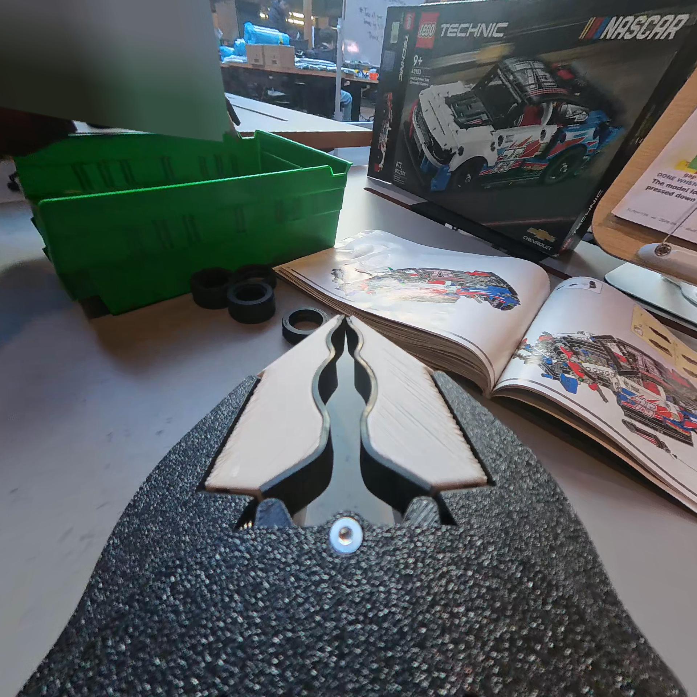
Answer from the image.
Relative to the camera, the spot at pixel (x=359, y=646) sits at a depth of 1.6 inches.
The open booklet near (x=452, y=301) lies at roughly 10.7 inches from the camera.
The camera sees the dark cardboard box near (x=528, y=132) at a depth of 16.3 inches.
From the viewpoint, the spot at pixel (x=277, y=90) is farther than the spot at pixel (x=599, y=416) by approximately 101.6 inches.
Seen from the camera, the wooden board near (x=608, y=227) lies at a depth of 12.9 inches.
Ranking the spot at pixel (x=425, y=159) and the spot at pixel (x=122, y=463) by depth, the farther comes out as the spot at pixel (x=425, y=159).
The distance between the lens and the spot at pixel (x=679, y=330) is 12.8 inches.
